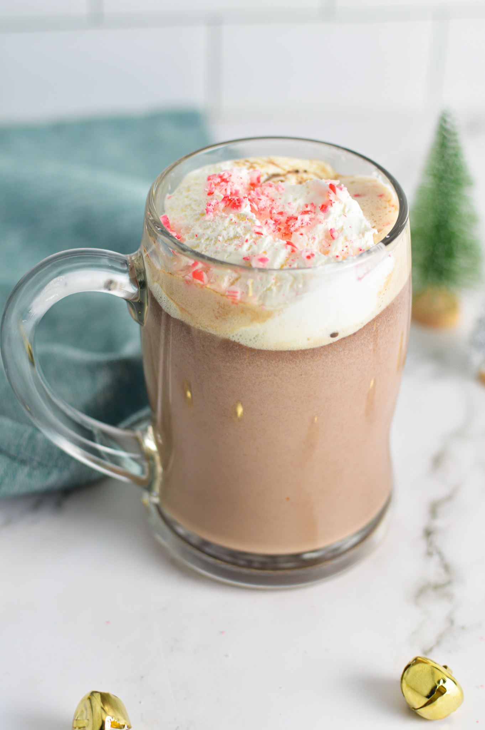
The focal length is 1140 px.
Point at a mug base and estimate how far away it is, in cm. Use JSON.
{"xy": [253, 561], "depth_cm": 37.2}
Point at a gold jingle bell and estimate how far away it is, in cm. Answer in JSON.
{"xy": [430, 688], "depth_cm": 32.6}
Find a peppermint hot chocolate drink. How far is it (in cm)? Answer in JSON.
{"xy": [276, 353], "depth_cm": 32.5}
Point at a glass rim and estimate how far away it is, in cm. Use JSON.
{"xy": [236, 266], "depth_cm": 31.3}
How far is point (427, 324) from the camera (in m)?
0.495
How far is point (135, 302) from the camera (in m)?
0.353
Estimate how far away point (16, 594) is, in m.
0.368
